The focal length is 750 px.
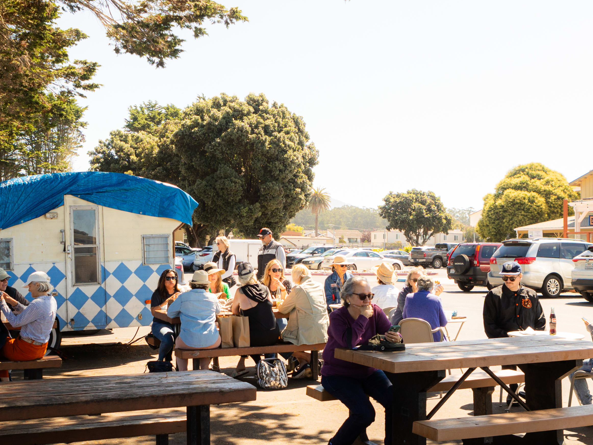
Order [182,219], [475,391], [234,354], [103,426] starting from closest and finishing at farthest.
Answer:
1. [103,426]
2. [475,391]
3. [234,354]
4. [182,219]

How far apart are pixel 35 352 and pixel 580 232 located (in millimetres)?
37326

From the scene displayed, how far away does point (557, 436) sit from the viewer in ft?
20.5

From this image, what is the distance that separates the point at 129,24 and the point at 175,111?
155 feet

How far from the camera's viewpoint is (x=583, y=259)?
68.5 feet

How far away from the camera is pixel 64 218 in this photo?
1177 cm

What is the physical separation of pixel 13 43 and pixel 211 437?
11.9 metres

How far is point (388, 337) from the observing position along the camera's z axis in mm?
5945

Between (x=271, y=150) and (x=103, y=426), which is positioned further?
(x=271, y=150)

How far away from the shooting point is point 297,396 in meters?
8.82

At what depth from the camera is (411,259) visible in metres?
55.6

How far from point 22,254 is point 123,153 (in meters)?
38.8

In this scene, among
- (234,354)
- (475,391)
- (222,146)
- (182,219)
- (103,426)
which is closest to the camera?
(103,426)

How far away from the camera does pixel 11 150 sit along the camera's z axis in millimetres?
32475

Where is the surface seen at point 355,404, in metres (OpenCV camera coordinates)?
(0.48, 1.47, 6.19)

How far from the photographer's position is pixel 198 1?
44.6 feet

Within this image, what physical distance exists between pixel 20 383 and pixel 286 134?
1580 inches

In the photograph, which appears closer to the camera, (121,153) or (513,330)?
(513,330)

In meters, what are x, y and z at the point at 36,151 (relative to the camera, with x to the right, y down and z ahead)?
(-13.69, -3.76, 38.98)

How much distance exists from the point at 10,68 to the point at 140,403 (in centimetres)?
1374

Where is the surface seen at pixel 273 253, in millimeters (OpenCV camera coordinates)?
(-428, 560, 13819)

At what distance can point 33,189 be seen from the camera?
38.2 feet

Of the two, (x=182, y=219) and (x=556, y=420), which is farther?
(x=182, y=219)
